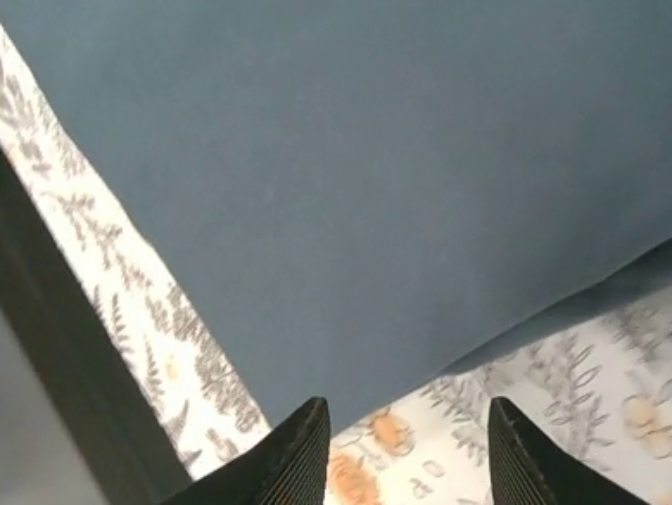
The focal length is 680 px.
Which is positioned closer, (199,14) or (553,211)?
(553,211)

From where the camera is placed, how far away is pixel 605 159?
0.151 meters

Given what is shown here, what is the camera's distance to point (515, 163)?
6.59 inches

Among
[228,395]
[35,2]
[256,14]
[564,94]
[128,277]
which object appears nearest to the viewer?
[564,94]

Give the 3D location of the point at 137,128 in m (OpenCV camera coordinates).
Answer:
(-0.069, -0.043, 0.253)

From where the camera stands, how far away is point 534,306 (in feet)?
0.569

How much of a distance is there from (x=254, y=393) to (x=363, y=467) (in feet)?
0.178

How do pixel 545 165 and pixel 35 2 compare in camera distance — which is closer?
pixel 545 165

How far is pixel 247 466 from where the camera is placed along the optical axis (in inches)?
3.99

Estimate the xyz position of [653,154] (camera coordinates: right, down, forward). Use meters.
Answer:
(0.069, -0.021, 0.144)

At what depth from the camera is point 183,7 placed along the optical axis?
0.744 ft

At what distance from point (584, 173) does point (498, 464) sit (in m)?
0.073

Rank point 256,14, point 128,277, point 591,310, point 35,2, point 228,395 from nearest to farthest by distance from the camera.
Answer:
point 591,310 → point 256,14 → point 35,2 → point 228,395 → point 128,277

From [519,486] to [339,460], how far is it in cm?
18.7

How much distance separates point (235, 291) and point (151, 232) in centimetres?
4.2

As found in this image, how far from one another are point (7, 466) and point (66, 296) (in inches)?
10.15

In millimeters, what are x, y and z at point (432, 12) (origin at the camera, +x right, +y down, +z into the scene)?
(24, -59, 173)

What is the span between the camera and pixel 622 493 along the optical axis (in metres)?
0.085

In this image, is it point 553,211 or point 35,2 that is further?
point 35,2

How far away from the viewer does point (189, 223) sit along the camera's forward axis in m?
0.248

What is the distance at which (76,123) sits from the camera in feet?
0.880

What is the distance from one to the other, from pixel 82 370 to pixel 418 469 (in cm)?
26.5

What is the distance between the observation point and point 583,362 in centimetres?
18.7
